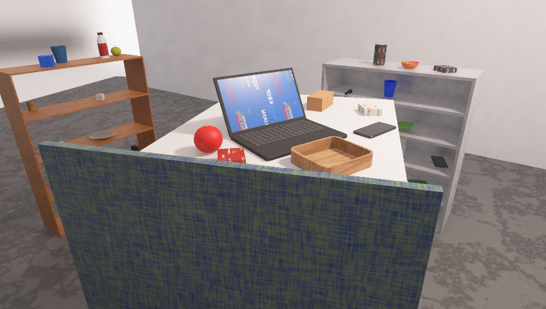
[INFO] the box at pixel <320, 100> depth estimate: 1.313m
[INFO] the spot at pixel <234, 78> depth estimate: 1.092m
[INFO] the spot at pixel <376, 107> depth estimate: 1.289m
